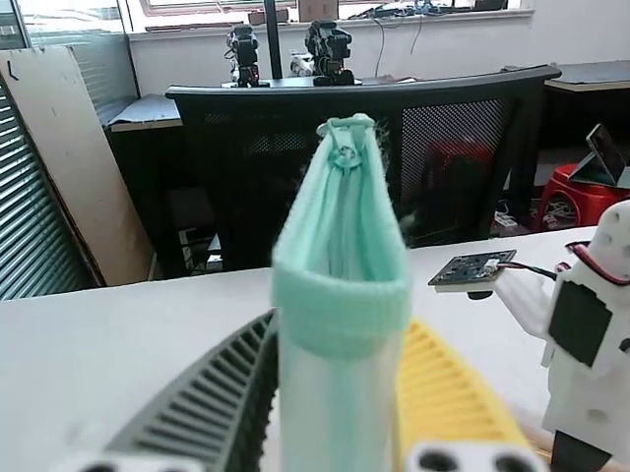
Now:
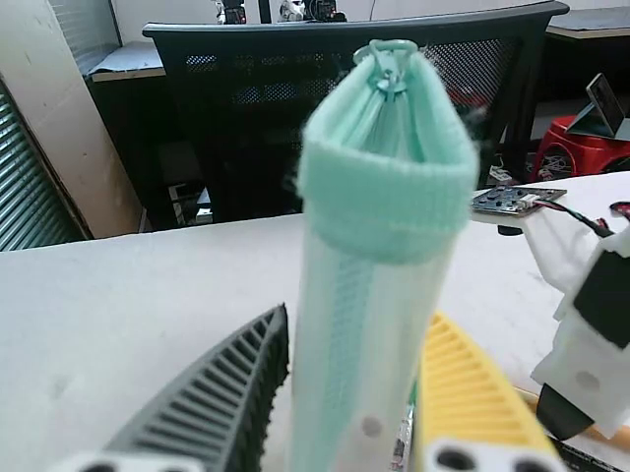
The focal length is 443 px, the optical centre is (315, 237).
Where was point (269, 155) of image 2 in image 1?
[279, 205]
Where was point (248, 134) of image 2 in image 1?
[260, 185]
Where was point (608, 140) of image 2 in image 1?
[610, 187]
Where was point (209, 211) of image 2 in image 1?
[219, 258]
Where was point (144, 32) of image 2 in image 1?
[167, 94]
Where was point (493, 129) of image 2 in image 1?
[494, 180]
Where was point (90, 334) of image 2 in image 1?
[104, 380]
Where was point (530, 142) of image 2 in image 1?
[534, 188]
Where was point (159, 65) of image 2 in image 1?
[176, 117]
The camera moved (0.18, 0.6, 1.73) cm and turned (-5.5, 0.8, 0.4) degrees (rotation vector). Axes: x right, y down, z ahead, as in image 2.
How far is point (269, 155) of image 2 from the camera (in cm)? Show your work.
In image 1: (279, 205)
Lens distortion: small
Without the rotation = (279, 205) rotated by (5.5, -0.8, -0.4) degrees = (272, 162)
Shift in y = 162 - 155 = 7 px, too small to triangulate
Estimated depth ~ 57.9 cm
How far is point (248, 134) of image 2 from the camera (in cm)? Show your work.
In image 1: (260, 185)
Lens distortion: small
Without the rotation = (260, 185) rotated by (5.5, -0.8, -0.4) degrees = (252, 142)
Shift in y = 142 - 134 = 8 px, too small to triangulate
Estimated depth ~ 55.4 cm
